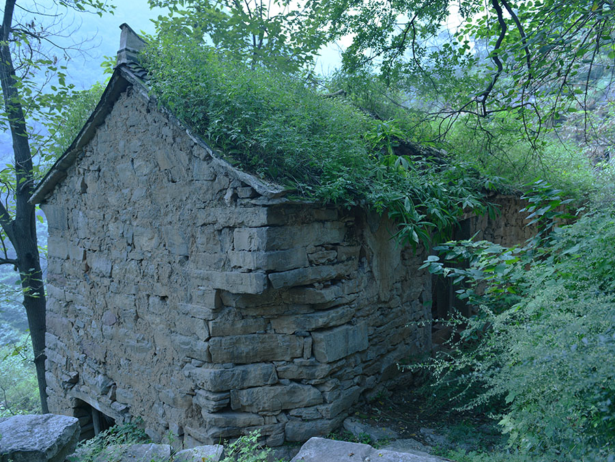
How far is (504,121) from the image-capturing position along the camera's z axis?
7101 millimetres

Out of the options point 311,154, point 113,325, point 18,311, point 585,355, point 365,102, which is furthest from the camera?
point 18,311

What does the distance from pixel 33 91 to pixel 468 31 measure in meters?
8.24

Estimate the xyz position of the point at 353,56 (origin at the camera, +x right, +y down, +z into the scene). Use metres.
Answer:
(0.66, -2.53, 6.30)

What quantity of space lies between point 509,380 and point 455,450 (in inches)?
60.5

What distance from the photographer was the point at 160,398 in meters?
4.54

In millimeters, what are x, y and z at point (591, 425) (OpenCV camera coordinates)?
(1328, 909, 2053)

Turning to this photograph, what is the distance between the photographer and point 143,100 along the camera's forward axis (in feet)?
15.2

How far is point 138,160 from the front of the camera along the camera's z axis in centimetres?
475

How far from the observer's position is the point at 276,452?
12.9 ft

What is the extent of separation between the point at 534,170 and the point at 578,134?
6369 millimetres

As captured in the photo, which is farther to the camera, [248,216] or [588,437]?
[248,216]

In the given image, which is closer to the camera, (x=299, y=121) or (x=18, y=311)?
(x=299, y=121)

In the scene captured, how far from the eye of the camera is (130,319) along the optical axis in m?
4.91

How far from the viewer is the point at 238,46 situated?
825 centimetres

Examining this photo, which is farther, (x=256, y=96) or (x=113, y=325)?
(x=113, y=325)

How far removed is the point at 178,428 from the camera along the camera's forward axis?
4.31 metres

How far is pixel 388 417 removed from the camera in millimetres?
4333

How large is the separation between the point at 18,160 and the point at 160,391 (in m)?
6.72

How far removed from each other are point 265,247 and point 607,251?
2407 millimetres

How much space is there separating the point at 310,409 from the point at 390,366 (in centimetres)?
118

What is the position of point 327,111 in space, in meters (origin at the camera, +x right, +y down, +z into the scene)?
(0.22, -1.35, 4.88)

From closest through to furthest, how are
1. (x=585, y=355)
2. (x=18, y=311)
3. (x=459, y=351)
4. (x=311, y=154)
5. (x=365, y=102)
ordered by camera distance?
(x=585, y=355), (x=459, y=351), (x=311, y=154), (x=365, y=102), (x=18, y=311)
